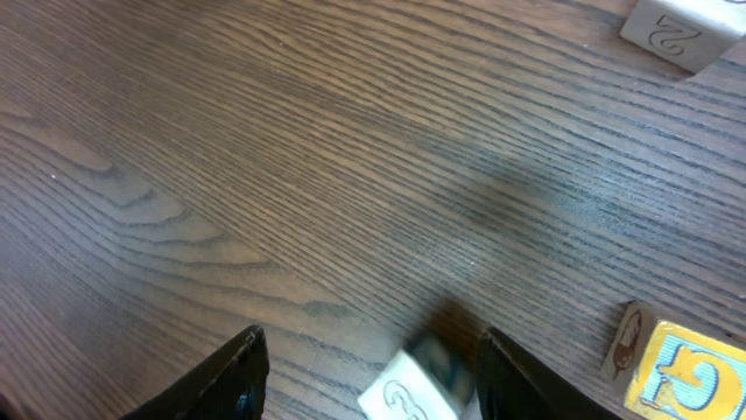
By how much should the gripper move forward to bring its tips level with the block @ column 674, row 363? 10 millimetres
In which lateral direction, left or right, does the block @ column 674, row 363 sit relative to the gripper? right
